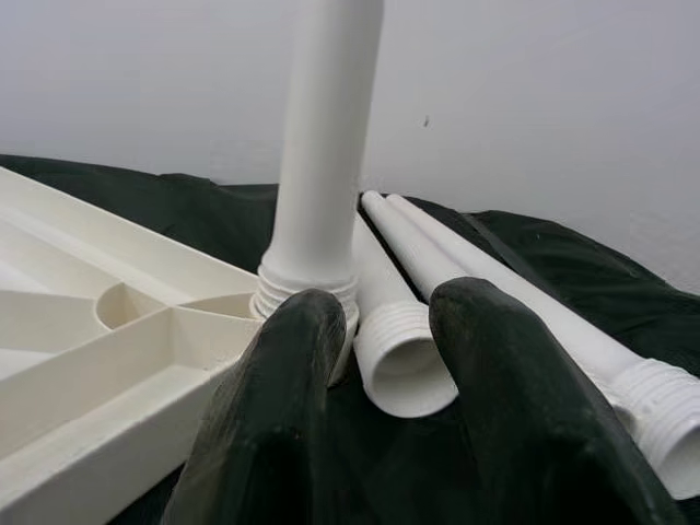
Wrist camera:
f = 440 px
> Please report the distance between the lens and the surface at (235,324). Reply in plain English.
I'd say 0.21 m.
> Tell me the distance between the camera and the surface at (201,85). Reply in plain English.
About 0.52 m.
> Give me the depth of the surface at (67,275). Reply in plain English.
I'd estimate 0.27 m.
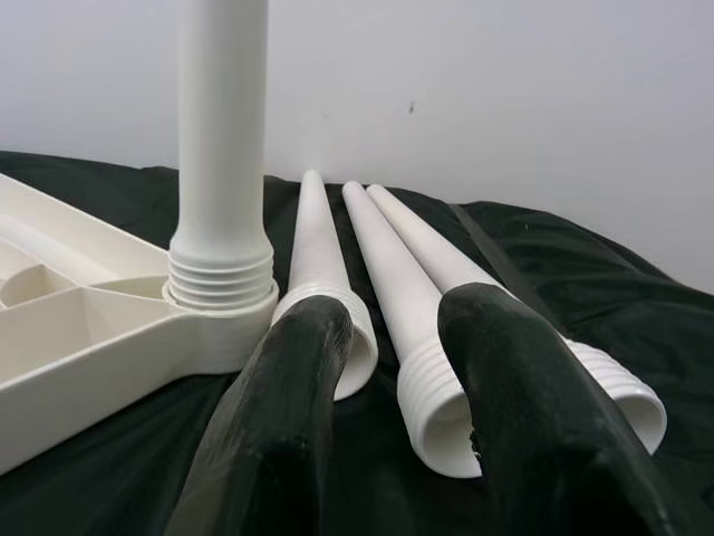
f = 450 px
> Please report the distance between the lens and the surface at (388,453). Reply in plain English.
I'd say 0.17 m.
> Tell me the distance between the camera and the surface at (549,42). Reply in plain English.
About 0.51 m.
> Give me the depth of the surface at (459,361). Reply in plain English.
I'd estimate 0.09 m.
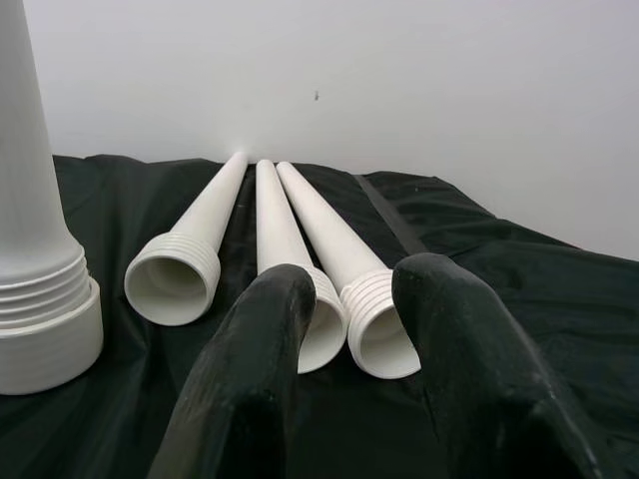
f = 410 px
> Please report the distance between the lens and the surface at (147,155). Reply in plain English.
I'd say 0.58 m.
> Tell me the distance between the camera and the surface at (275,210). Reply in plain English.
About 0.35 m.
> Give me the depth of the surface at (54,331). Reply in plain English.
I'd estimate 0.18 m.
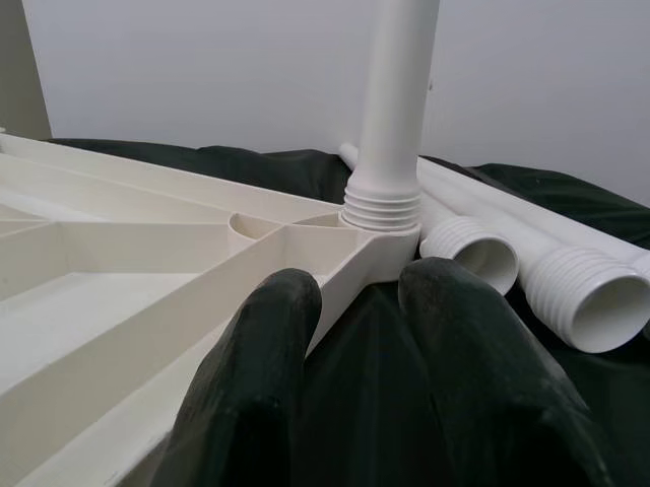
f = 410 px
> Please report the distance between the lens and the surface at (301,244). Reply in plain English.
I'd say 0.26 m.
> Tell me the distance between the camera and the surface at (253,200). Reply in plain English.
About 0.30 m.
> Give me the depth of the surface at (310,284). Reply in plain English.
I'd estimate 0.09 m.
